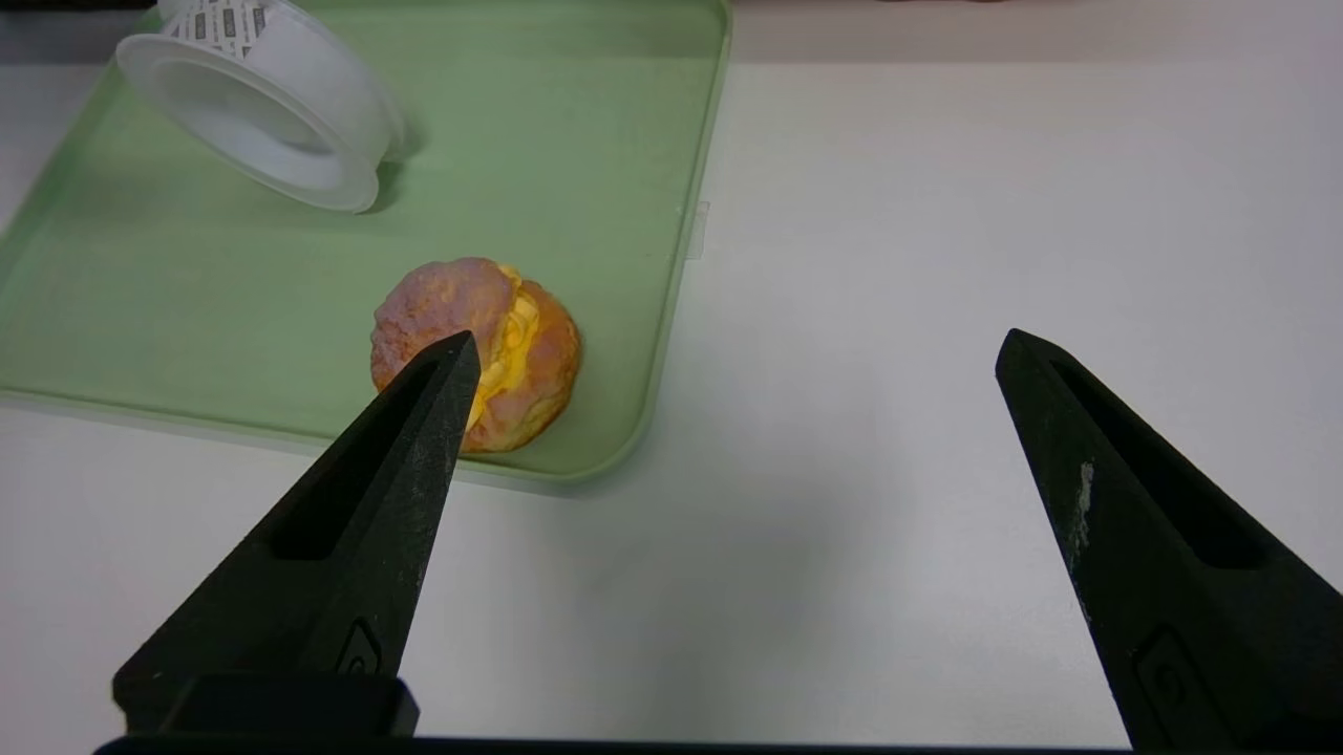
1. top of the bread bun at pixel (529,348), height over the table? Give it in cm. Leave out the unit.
6.1
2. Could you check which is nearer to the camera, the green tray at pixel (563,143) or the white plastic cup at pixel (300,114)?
white plastic cup
